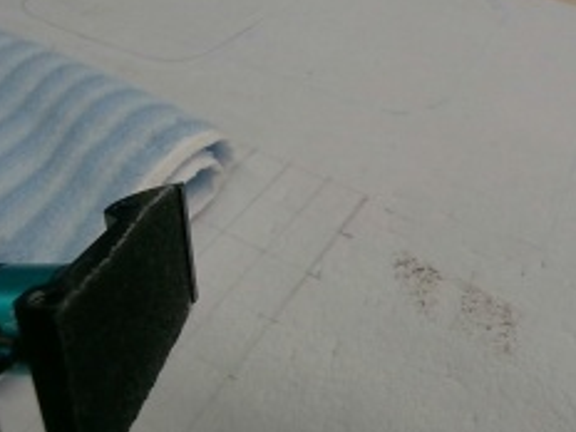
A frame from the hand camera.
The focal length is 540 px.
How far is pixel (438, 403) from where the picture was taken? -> 0.17 m.
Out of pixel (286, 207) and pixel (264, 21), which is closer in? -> Pixel (286, 207).
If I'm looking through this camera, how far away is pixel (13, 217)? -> 0.23 m.
